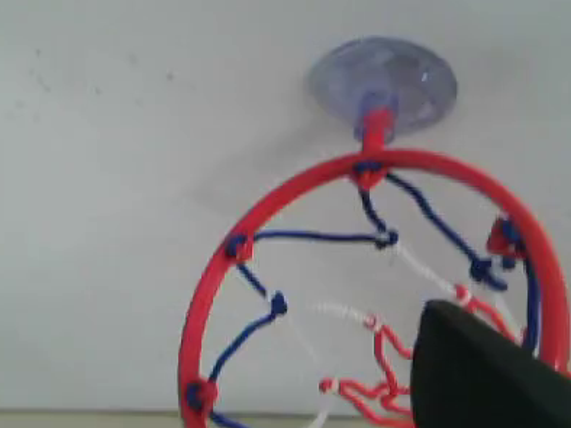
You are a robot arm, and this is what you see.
To bring the tool in line with the translucent suction cup at pixel (381, 80), nudge it right.
Depth-wise, along the approach, the translucent suction cup at pixel (381, 80) lies in front of the fingers by 4 inches.
